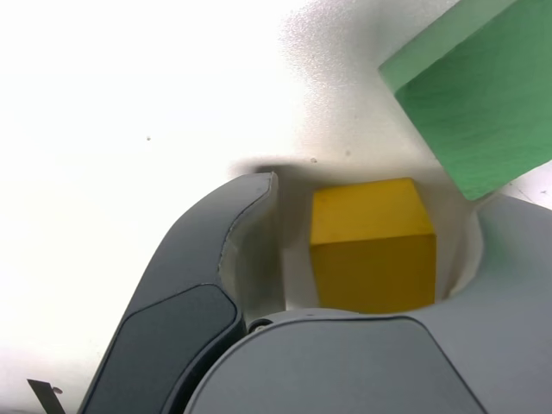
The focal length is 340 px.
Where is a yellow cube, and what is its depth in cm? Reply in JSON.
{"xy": [373, 235], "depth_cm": 10.7}
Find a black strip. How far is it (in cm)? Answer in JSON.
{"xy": [43, 390], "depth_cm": 27.7}
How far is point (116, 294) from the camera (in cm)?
20.1
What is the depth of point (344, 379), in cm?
5.1
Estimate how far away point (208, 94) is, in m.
0.130
